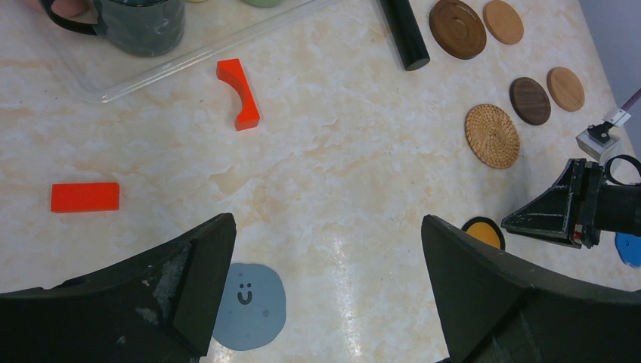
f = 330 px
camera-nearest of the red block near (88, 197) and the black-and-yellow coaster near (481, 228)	the red block
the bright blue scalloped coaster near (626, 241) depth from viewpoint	0.563 m
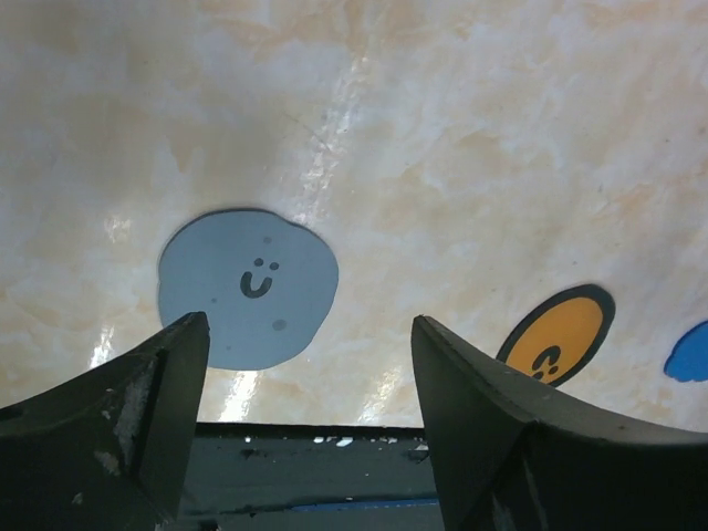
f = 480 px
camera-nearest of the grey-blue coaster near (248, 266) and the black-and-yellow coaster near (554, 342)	the grey-blue coaster
